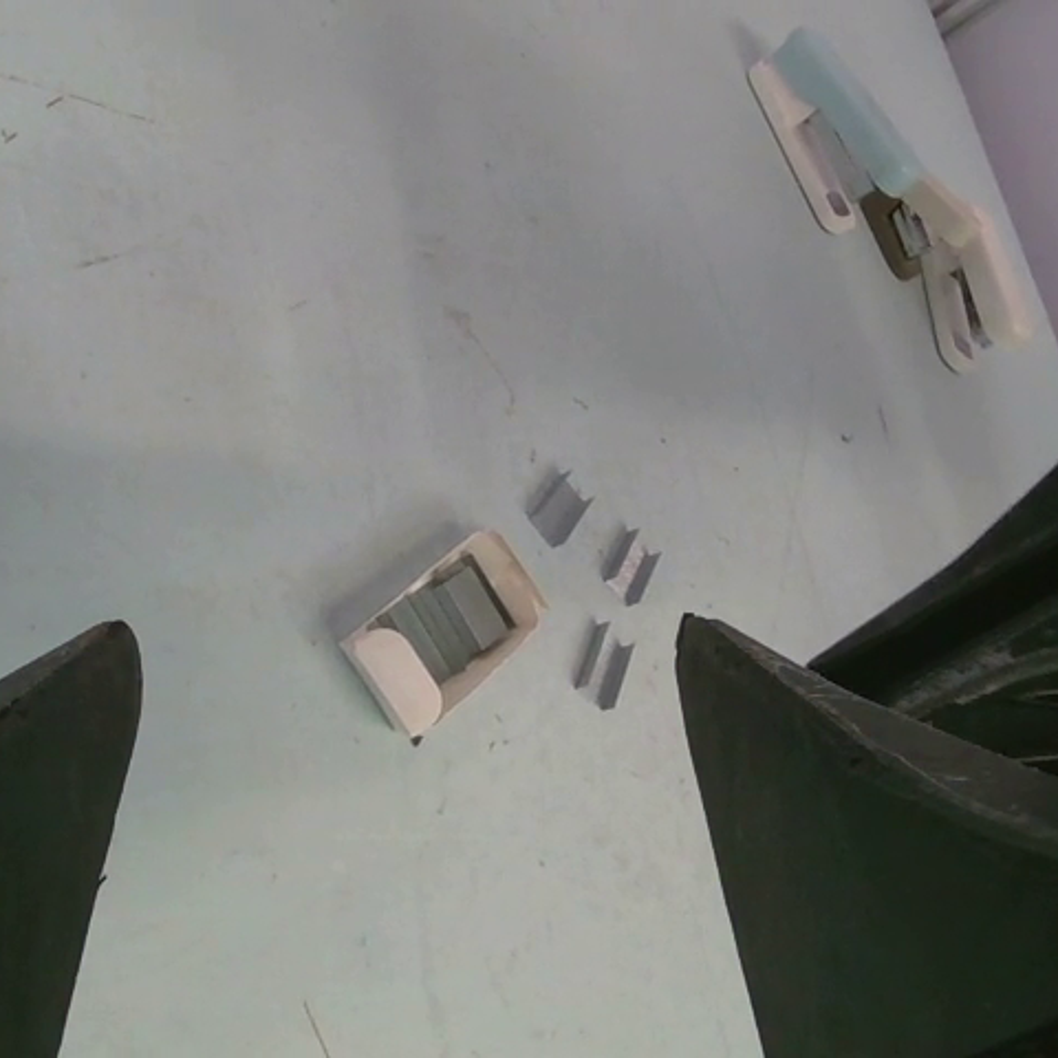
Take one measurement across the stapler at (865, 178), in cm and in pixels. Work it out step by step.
Real span ≈ 21.7 cm
Endpoints: (760, 63), (1017, 344)
Apparent span = √((1017 − 760)² + (344 − 63)²) = 381 px
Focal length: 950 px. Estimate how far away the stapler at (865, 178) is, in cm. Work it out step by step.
Distance = focal length × real span ÷ apparent span = 950 × 21.7 ÷ 381 = 54.1 cm
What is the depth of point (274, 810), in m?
0.226
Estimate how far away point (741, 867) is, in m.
0.122
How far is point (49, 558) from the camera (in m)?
0.213
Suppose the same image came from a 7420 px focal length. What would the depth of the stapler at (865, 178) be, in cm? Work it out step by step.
Distance = focal length × real span ÷ apparent span = 7420 × 21.7 ÷ 381 = 422.6 cm
